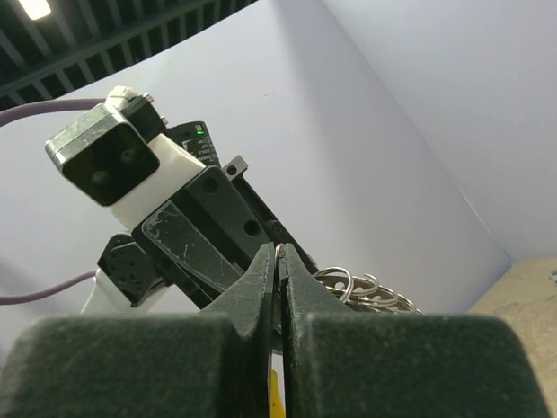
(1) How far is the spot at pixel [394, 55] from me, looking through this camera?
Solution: 84.4 centimetres.
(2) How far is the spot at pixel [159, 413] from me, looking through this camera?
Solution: 2.8 centimetres.
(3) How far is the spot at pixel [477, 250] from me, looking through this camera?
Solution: 89.2 centimetres.
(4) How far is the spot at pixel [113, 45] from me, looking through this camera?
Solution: 305.3 centimetres.
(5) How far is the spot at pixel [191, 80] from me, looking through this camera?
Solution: 81.9 centimetres.
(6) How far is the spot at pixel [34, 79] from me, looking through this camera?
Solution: 290.5 centimetres.
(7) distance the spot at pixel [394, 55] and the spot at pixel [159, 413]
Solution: 94.7 centimetres.
